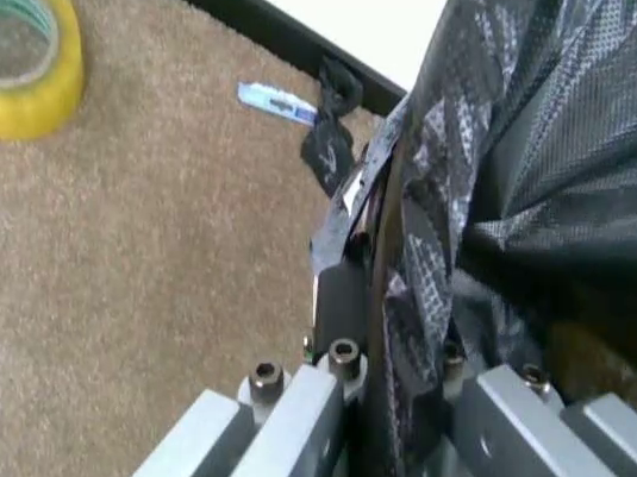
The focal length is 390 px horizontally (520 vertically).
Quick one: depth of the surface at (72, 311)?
Around 35.5 cm
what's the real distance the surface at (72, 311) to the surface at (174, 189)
Around 13.0 cm
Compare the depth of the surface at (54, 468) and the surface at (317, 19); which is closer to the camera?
The surface at (54, 468)
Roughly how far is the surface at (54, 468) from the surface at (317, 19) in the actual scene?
Around 42.9 cm
